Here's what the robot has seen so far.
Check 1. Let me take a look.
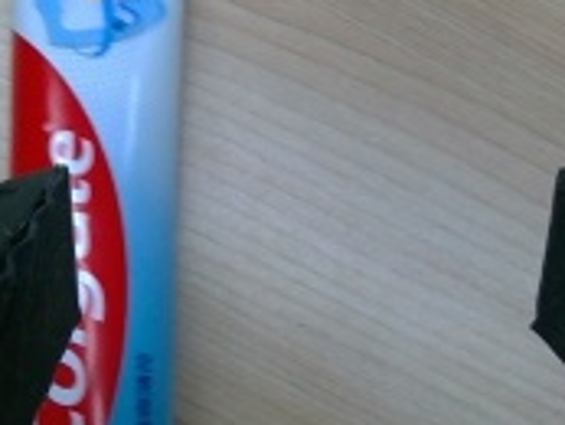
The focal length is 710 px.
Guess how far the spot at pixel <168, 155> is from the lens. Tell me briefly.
Around 17.3 cm.
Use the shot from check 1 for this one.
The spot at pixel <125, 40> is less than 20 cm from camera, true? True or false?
True.
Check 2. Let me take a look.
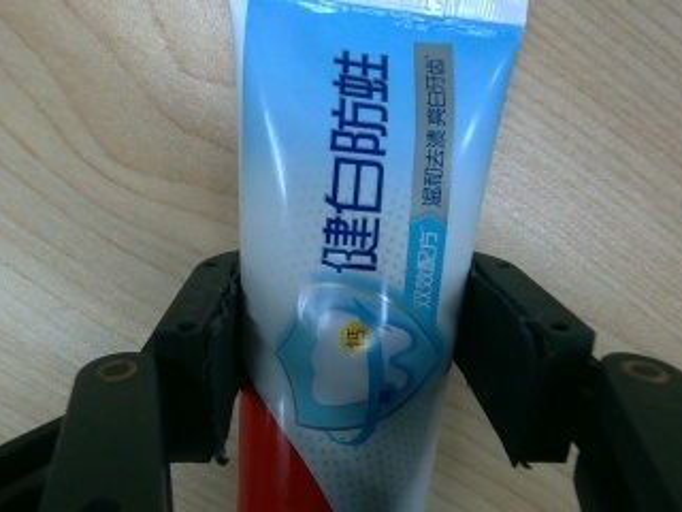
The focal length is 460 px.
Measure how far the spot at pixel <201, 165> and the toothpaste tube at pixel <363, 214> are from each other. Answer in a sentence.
My estimate is 4.0 cm.
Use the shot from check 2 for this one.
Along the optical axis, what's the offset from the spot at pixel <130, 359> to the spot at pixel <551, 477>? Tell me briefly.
Approximately 5.5 cm.
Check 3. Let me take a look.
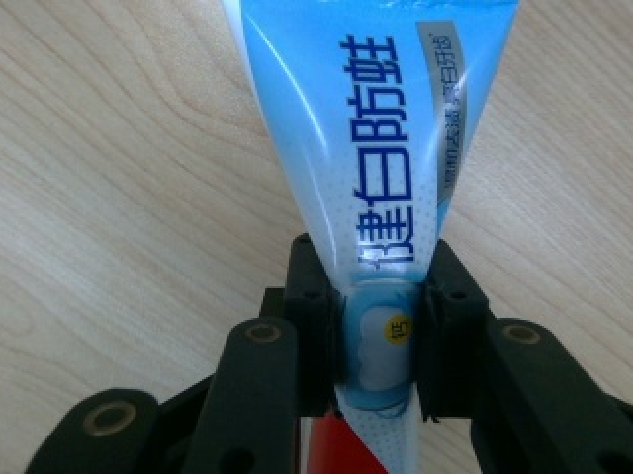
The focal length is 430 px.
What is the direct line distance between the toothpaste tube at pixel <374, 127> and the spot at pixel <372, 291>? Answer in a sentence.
That's roughly 2.9 cm.
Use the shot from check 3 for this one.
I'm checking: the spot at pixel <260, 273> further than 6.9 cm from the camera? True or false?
True.
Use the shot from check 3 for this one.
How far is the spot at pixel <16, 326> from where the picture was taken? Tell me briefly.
Close to 14.7 cm.
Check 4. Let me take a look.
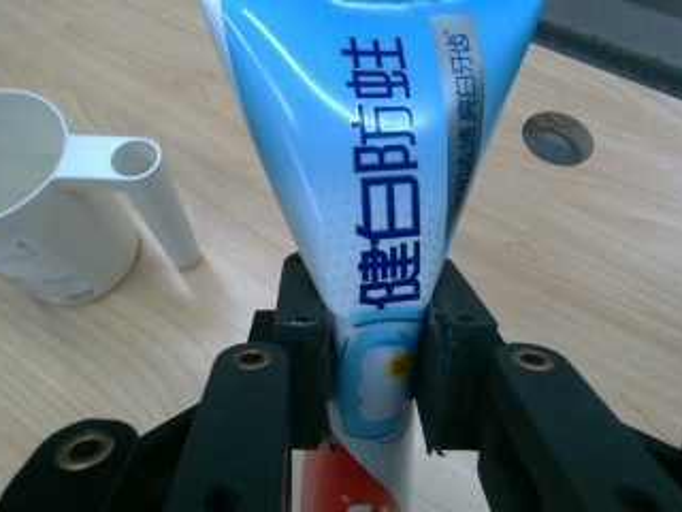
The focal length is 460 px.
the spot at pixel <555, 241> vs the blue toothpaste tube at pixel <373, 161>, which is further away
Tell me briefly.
The spot at pixel <555, 241>, I'd say.
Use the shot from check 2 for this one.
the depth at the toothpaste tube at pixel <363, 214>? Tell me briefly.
Around 8.5 cm.
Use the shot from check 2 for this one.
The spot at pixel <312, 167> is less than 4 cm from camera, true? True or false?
False.
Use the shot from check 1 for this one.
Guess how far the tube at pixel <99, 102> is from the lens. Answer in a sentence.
That's 16.4 cm.
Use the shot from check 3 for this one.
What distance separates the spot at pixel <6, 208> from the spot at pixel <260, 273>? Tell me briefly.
Estimated: 8.4 cm.
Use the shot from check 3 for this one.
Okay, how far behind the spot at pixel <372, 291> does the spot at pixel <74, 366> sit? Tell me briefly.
7.0 cm.
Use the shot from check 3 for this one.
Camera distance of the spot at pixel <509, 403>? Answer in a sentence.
Its depth is about 6.0 cm.
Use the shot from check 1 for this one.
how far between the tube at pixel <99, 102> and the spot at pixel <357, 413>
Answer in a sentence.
I get 10.2 cm.
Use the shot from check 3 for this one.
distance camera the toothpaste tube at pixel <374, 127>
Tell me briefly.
Somewhere near 7.2 cm.
